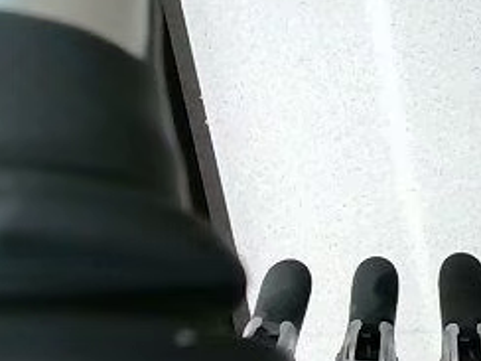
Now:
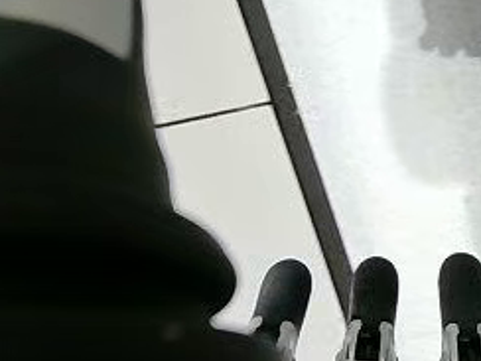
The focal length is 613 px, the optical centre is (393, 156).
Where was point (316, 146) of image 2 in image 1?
[220, 153]
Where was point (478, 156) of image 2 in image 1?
[353, 179]
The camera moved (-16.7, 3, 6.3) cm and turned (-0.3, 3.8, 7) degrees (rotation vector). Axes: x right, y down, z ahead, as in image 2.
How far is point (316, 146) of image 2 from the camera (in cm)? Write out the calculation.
Match in image 1: (220, 153)
Lens distortion: small
Without the rotation = (220, 153) rotated by (0.3, -3.8, -7) degrees = (176, 174)
Shift in x = 176 − 316 = -140 px
Pixels from centre = 176 − 393 = -217 px
Depth = (focal length × move right − pixels from centre × move ahead) / shift = (613 × (-16.7) − (-217) × 6.3) / (-140) = (-10237.1 − (-1367.1)) / (-140) = -8870 / (-140) = 63.4 cm
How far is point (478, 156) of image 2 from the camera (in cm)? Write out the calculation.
Match in image 1: (353, 179)
Lens distortion: small
Without the rotation = (353, 179) rotated by (0.3, -3.8, -7) degrees = (315, 183)
Shift in x = 315 − 478 = -163 px
Pixels from centre = 315 − 393 = -78 px
Depth = (focal length × move right − pixels from centre × move ahead) / shift = (613 × (-16.7) − (-78) × 6.3) / (-163) = (-10237.1 − (-491.4)) / (-163) = -9745.7 / (-163) = 59.8 cm
